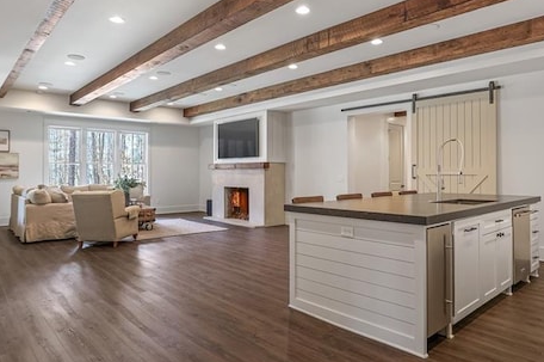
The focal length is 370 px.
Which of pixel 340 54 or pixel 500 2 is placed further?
pixel 340 54

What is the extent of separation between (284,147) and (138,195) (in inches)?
153

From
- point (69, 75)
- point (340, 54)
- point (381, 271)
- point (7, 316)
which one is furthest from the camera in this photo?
point (69, 75)

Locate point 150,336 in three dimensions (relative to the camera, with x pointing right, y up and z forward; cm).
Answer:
(-91, -116, 282)

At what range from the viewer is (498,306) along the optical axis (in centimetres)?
341

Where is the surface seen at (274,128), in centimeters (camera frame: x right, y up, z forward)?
(7, 122, 856)

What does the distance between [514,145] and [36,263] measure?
22.8 feet

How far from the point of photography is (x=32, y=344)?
2690 mm

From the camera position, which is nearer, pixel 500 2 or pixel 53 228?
pixel 500 2

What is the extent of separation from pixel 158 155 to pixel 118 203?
16.5 ft

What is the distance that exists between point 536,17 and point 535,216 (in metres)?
2.18

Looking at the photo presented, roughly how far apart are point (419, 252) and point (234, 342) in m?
1.45

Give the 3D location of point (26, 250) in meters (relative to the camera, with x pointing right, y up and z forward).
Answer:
(-3.86, -1.09, 5.89)

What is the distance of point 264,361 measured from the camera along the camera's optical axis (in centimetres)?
243

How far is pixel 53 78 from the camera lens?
6.76 m

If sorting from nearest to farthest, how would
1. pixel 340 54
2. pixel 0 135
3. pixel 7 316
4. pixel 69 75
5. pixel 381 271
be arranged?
pixel 381 271 → pixel 7 316 → pixel 340 54 → pixel 69 75 → pixel 0 135

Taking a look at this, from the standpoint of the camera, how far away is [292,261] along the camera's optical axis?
334 cm

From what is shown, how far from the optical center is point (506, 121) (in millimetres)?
5458

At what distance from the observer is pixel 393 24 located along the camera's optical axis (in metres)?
3.63

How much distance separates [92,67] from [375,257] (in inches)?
215

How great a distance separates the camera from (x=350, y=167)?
770cm

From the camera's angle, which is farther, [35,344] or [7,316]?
[7,316]

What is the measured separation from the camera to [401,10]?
11.7 feet
